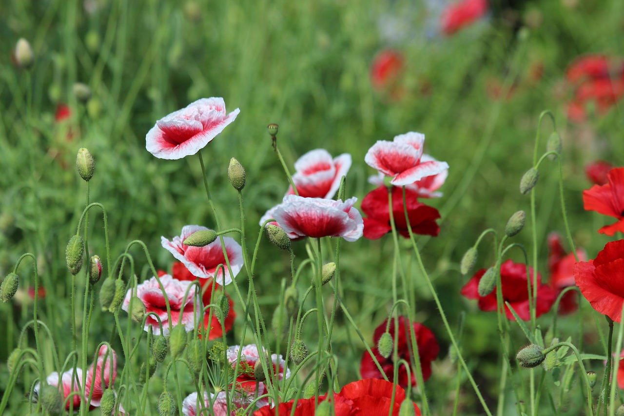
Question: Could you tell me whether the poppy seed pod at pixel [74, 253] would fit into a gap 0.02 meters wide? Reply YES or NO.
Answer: YES

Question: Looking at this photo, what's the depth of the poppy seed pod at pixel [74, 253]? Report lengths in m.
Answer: 0.520

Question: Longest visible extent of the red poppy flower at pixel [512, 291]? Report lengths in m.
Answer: 0.062

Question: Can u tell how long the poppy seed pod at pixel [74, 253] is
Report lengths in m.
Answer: 0.021

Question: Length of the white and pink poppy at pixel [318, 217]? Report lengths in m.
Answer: 0.050

